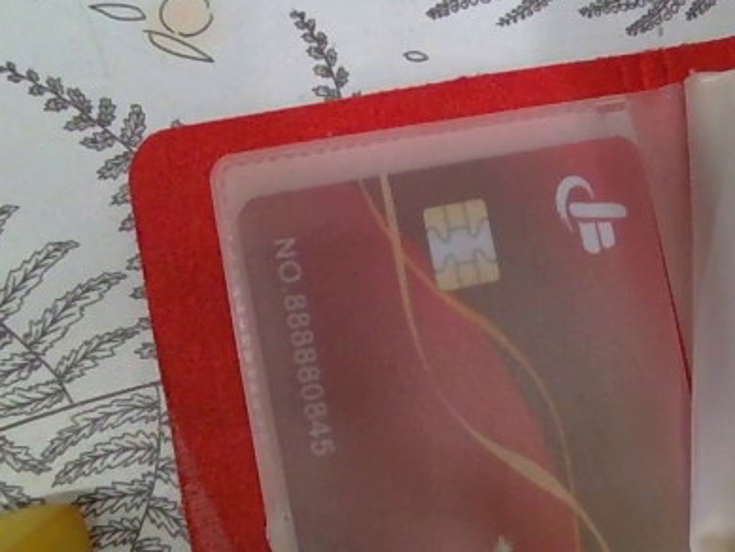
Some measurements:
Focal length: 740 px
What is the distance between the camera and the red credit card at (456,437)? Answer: 9.8 centimetres
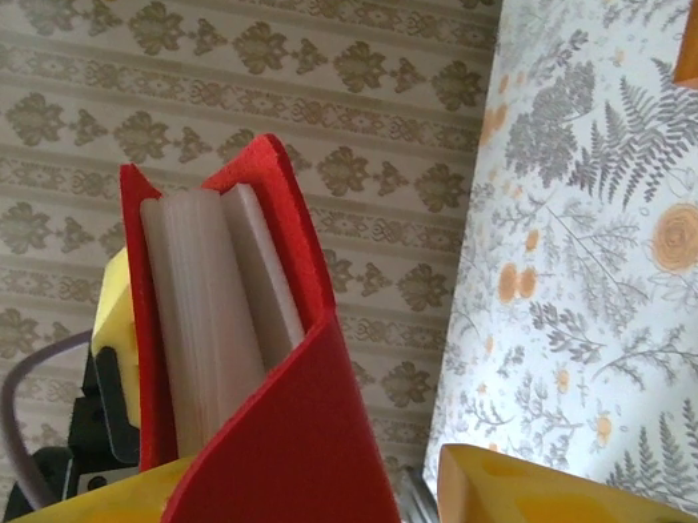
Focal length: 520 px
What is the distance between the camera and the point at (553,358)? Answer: 41.5 centimetres
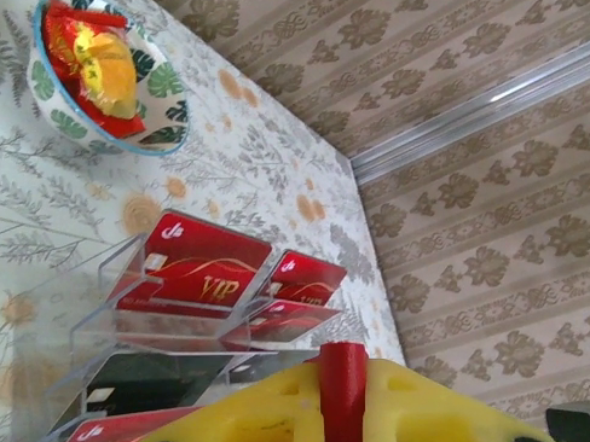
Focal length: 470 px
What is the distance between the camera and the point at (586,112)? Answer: 70.4 centimetres
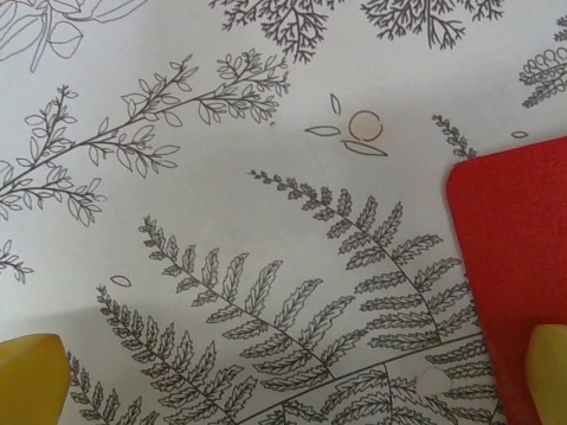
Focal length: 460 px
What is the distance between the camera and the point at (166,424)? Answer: 11.0 centimetres
